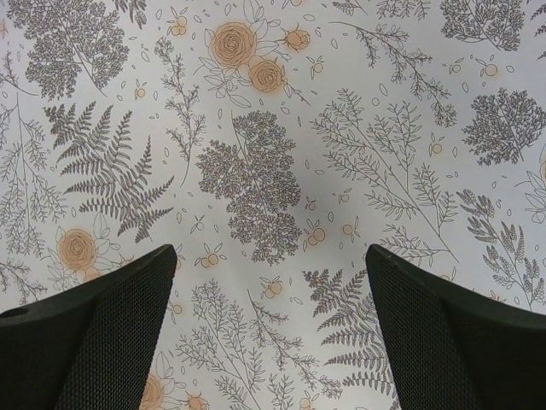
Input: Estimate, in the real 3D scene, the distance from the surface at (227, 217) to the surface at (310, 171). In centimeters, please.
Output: They're about 8.3 cm apart.
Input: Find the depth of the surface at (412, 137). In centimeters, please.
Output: 27.1 cm, roughly.
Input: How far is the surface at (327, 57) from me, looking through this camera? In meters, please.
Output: Somewhere near 0.277 m.
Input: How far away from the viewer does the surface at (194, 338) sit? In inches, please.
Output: It's roughly 12.0 in from the lens.
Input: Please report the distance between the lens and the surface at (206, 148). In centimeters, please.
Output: That's 29.4 cm.
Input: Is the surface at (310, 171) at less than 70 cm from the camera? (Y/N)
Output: Y
